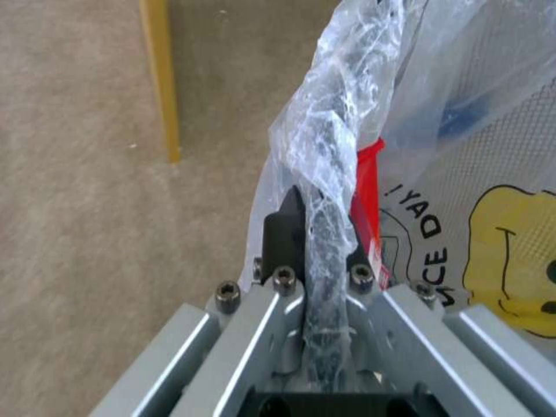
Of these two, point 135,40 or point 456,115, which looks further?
point 135,40

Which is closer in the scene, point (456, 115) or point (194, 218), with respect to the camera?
point (456, 115)

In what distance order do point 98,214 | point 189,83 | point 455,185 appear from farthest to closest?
point 189,83 > point 98,214 > point 455,185

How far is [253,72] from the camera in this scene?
0.694 metres

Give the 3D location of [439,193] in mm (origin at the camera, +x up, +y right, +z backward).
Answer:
(11, 141, -242)

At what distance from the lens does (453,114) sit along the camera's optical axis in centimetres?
20.9

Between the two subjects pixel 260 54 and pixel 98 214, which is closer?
pixel 98 214

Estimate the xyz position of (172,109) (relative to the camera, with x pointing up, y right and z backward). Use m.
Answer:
(0.132, -0.182, -0.494)

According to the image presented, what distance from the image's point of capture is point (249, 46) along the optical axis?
72.8 cm

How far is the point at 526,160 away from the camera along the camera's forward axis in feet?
0.651

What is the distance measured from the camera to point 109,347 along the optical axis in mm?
420

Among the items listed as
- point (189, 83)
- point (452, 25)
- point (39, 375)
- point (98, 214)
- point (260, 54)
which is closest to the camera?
point (452, 25)

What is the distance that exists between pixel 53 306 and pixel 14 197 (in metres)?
0.168

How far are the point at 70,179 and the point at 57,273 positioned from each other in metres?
0.134

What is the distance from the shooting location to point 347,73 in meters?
0.126

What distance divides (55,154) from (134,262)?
0.225m

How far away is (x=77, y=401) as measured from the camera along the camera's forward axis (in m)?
0.388

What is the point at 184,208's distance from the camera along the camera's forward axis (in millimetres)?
525

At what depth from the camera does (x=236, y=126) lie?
2.037 feet

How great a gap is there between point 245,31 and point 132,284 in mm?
552

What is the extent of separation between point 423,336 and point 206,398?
0.057m

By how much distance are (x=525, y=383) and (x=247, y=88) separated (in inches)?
26.18

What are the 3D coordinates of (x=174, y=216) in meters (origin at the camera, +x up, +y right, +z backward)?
(-0.009, -0.187, -0.516)
